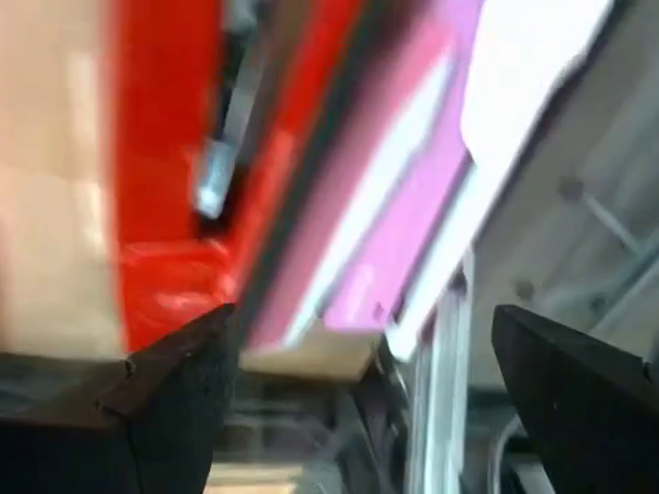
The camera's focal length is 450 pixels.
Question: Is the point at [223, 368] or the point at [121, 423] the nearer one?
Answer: the point at [121, 423]

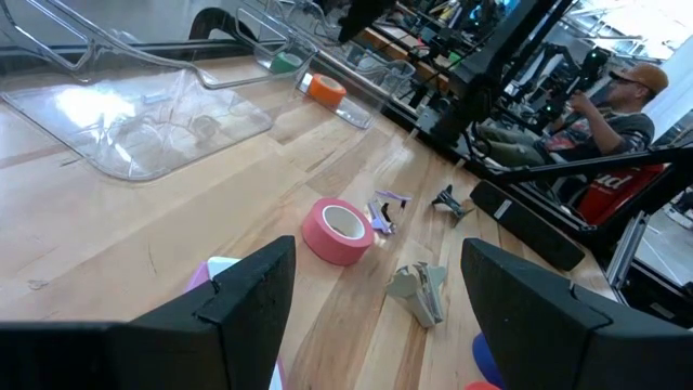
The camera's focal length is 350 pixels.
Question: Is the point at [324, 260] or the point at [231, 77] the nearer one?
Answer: the point at [324, 260]

